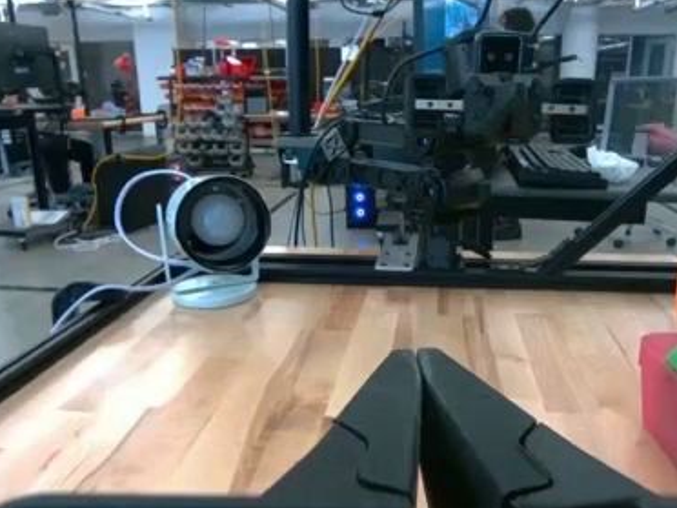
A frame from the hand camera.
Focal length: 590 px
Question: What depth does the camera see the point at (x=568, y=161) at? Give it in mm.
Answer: approximately 1161 mm

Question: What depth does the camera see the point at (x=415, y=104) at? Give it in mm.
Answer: approximately 604 mm

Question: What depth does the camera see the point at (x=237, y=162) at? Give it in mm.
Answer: approximately 5261 mm

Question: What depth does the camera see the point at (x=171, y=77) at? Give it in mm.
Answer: approximately 5165 mm

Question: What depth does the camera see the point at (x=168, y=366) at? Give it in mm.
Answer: approximately 553 mm

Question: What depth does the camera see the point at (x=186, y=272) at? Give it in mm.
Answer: approximately 738 mm

